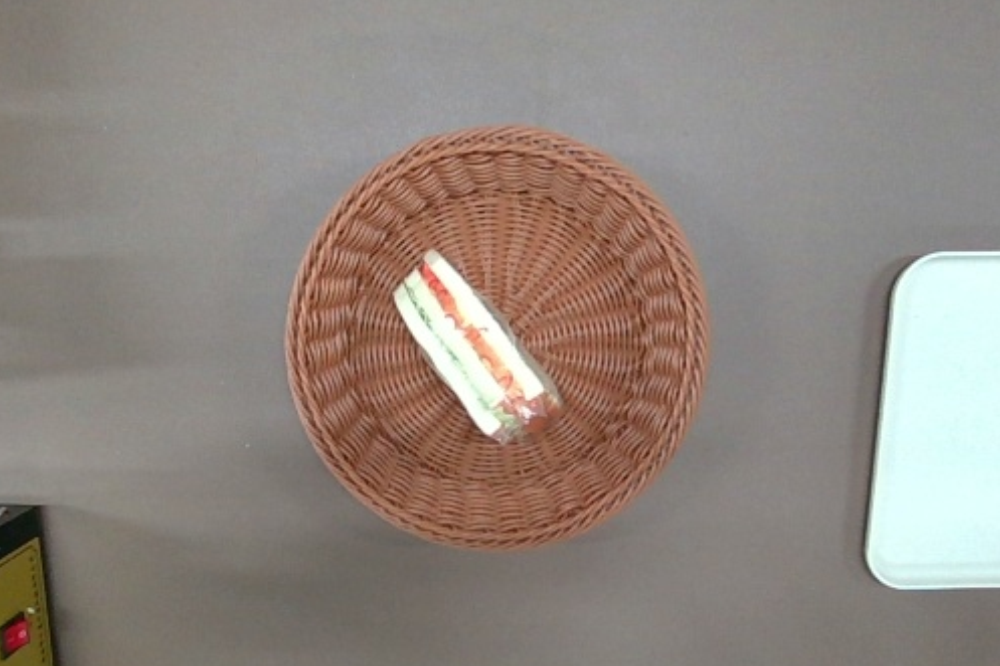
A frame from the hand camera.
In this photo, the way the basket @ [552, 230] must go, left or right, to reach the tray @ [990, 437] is right.
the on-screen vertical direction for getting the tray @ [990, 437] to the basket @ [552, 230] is up
